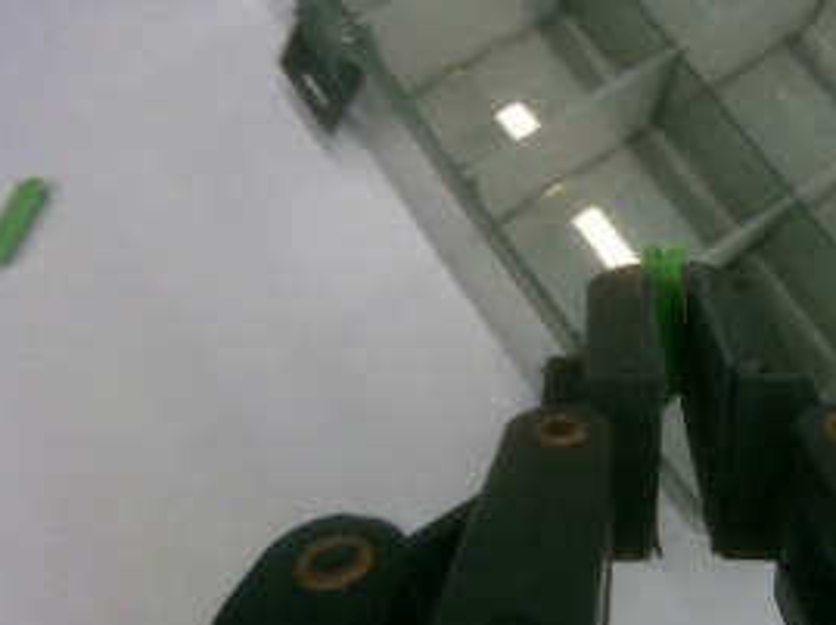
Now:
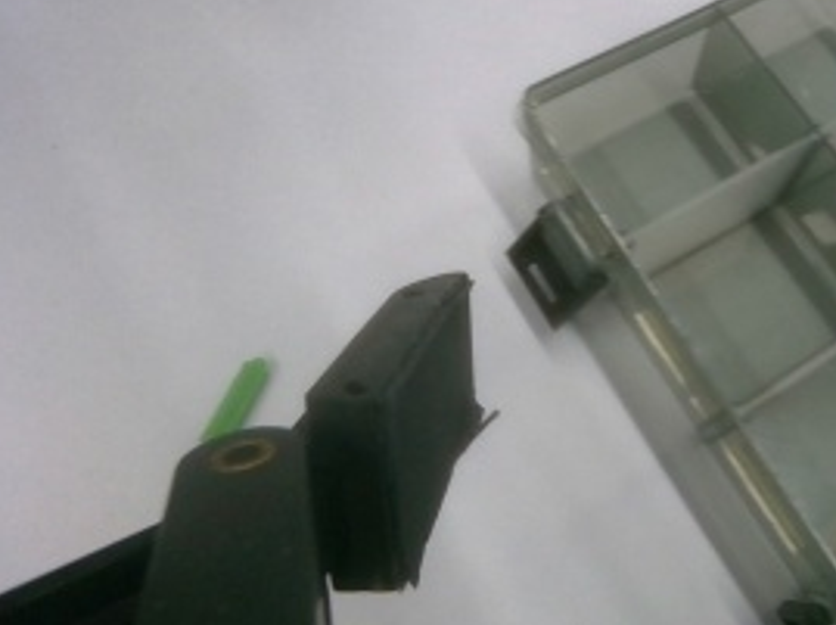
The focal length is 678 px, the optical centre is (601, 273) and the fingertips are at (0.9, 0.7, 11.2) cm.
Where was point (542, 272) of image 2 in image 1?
[314, 79]
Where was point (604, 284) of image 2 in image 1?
[360, 76]
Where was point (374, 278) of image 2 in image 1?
[156, 102]
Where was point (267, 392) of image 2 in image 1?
[47, 211]
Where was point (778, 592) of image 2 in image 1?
[542, 354]
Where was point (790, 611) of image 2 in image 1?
[550, 366]
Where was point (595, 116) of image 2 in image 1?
out of view
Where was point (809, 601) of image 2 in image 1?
[567, 355]
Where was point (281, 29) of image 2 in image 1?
out of view
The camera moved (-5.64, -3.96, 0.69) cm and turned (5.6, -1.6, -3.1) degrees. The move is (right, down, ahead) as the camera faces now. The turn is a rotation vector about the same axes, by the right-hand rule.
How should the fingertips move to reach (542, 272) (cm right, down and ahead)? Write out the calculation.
In image 1: (314, 79)
Lens distortion: small
With the camera's turn undone = (314, 79) rotated by (-5.6, 1.6, 3.1) degrees = (351, 137)
Disparity in x = 351 - 542 = -191 px
Pixels from centre = 351 - 601 = -250 px
Depth = (focal length * move right - pixels from centre * move ahead) / disparity = (678 * (-5.64) - (-250) * 0.69) / (-191) = (-3823.92 - (-172.5)) / (-191) = -3651.42 / (-191) = 19.1 cm
Right of the camera = (x - centre x) * depth / focal length = (542 - 601) * 19.1 / 678 = -1.7 cm
Down from the camera = (y - centre y) * depth / focal length = (272 - 273) * 19.1 / 678 = 0.0 cm
From the fingertips = (right, down, depth) - fingertips = (-1.7, 0.0, 19.1) - (0.9, 0.7, 11.2) = (-2.6, -0.7, 7.9) cm
Between the fingers? no
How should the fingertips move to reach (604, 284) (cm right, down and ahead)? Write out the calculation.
In image 1: (360, 76)
Lens distortion: small
With the camera's turn undone = (360, 76) rotated by (-5.6, 1.6, 3.1) degrees = (395, 136)
Disparity in x = 395 - 604 = -209 px
Pixels from centre = 395 - 601 = -206 px
Depth = (focal length * move right - pixels from centre * move ahead) / disparity = (678 * (-5.64) - (-206) * 0.69) / (-209) = (-3823.92 - (-142.14)) / (-209) = -3681.78 / (-209) = 17.6 cm
Right of the camera = (x - centre x) * depth / focal length = (604 - 601) * 17.6 / 678 = 0.1 cm
Down from the camera = (y - centre y) * depth / focal length = (284 - 273) * 17.6 / 678 = 0.3 cm
From the fingertips = (right, down, depth) - fingertips = (0.1, 0.3, 17.6) - (0.9, 0.7, 11.2) = (-0.8, -0.4, 6.4) cm
Between the fingers? no
